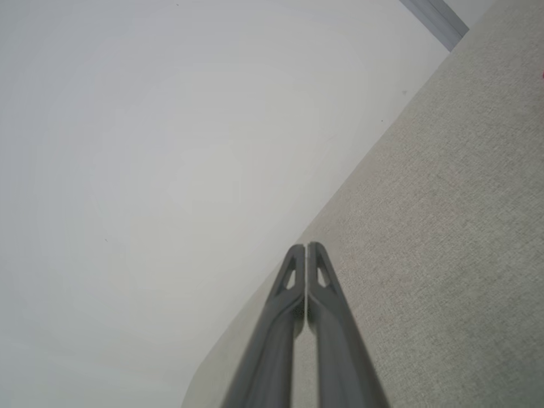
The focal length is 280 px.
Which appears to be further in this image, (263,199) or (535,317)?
(263,199)

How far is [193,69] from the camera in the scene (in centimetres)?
46.3

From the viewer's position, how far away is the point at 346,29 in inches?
18.00

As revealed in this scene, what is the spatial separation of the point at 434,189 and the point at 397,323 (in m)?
0.116

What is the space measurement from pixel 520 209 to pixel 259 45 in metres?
0.435

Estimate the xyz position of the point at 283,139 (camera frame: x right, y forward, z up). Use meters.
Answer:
(0.020, 0.506, 0.116)

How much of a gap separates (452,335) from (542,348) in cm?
4.7

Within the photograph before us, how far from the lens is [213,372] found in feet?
1.747

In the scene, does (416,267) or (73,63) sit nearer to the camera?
(416,267)

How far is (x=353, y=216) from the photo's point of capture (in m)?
0.330

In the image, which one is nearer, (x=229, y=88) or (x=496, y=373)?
(x=496, y=373)

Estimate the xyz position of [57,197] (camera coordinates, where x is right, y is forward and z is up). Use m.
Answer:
(-0.379, 0.523, 0.012)

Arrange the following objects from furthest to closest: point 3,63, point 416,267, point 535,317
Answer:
1. point 3,63
2. point 416,267
3. point 535,317

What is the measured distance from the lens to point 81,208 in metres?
0.533

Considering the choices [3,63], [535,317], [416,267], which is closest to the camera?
[535,317]

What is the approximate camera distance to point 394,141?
33.8 cm

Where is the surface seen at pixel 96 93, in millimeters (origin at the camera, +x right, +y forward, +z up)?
(-279, 465, 176)

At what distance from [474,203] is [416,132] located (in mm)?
144

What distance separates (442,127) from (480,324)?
0.195 meters

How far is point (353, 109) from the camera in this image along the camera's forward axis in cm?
49.3

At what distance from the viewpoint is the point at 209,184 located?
1.729 feet

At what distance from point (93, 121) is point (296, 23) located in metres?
0.368

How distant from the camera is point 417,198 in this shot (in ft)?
0.798
